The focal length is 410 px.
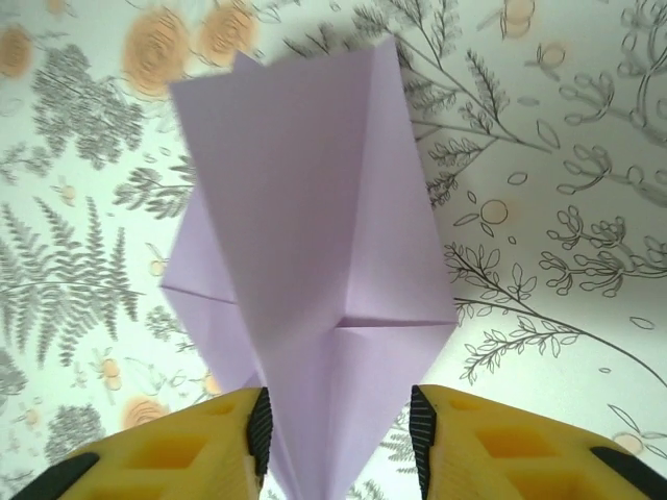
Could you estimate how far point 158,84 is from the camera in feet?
0.643

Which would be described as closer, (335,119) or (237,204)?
(237,204)

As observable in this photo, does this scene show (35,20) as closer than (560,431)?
No

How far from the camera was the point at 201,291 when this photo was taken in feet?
0.527

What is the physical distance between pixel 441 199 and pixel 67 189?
7.99 inches

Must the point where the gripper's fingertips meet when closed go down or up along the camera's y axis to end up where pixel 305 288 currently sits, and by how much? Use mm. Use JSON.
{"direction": "up", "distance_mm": 22}

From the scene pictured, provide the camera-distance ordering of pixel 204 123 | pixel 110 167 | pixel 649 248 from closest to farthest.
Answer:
1. pixel 204 123
2. pixel 649 248
3. pixel 110 167

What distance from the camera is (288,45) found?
17.0cm

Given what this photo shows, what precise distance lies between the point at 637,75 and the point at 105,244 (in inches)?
9.53

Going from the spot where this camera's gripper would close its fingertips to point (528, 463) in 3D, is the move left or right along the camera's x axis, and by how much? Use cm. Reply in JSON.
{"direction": "right", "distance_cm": 2.7}

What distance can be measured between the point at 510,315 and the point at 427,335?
0.031 metres

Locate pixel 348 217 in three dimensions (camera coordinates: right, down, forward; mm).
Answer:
(5, -12, 154)

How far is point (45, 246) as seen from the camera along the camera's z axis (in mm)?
234

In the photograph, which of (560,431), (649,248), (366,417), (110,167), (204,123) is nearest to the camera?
(560,431)

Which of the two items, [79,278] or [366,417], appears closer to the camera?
[366,417]

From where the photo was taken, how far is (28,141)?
0.233 m

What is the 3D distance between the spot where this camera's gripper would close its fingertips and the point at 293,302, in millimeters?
53

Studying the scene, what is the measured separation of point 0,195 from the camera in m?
0.245

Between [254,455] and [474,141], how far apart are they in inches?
4.86

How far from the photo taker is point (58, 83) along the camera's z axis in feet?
0.724

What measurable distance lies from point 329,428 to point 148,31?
0.203 meters

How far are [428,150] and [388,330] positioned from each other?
69 mm

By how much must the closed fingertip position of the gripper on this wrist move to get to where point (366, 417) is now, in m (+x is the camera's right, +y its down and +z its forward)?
(0.011, 0.030, 0.067)

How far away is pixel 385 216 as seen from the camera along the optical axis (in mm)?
155

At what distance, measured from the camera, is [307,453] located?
16.2cm

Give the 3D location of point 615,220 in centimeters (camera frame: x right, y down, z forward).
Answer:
(9.2, -1.0, 13.3)

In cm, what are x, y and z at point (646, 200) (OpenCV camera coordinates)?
(9.9, -1.6, 12.9)
